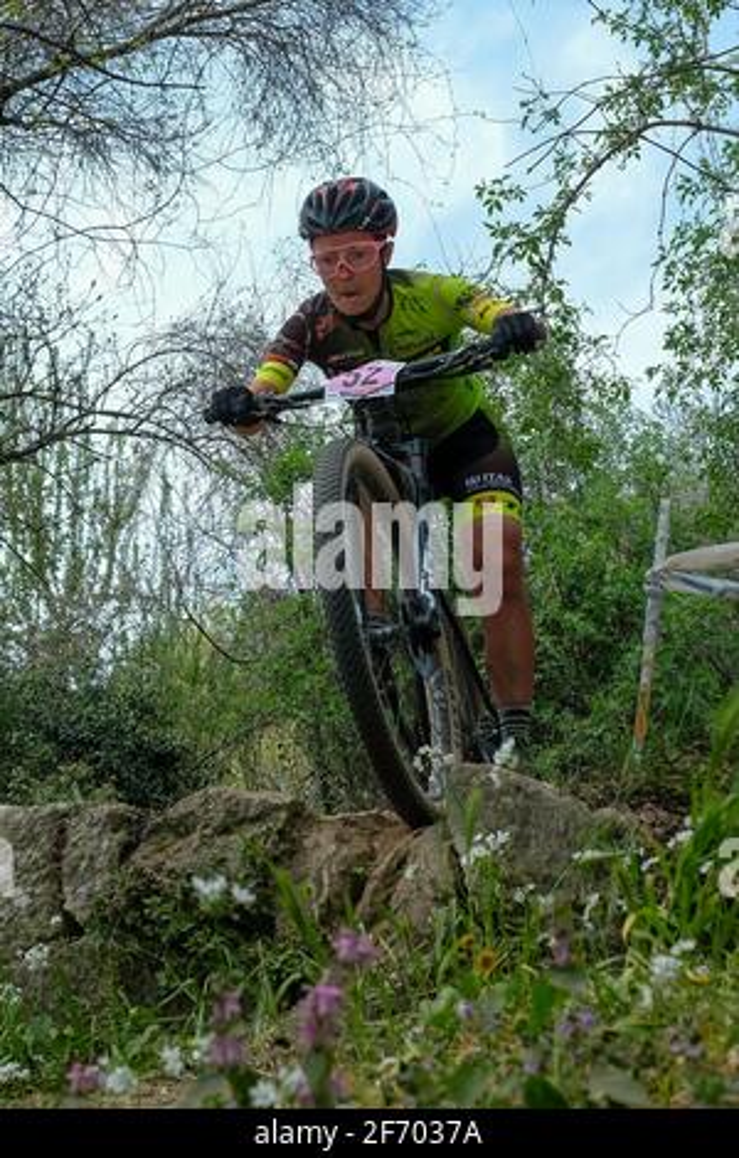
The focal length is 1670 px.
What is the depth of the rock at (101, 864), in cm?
469.5
